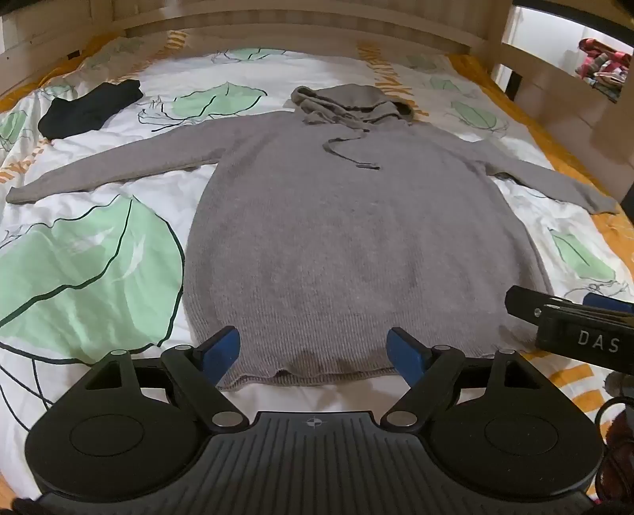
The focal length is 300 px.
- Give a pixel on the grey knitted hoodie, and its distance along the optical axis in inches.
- (357, 237), 12 inches
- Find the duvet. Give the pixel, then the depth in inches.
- (92, 269), 9 inches
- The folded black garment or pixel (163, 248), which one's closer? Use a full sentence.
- In the depth comparison of pixel (163, 248) and the folded black garment, the closer one is pixel (163, 248).
